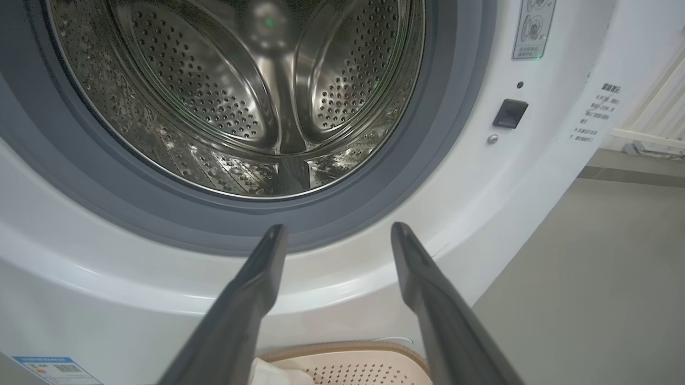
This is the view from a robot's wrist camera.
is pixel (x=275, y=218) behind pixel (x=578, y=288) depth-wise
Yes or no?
no
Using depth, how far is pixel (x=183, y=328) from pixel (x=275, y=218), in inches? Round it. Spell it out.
seven inches
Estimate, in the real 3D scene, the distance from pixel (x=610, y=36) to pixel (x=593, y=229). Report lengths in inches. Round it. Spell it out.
forty-two inches
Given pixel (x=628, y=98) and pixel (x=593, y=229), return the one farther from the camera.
pixel (x=593, y=229)
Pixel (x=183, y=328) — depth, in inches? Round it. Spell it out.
twelve inches
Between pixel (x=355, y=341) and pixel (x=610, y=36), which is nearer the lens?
pixel (x=610, y=36)
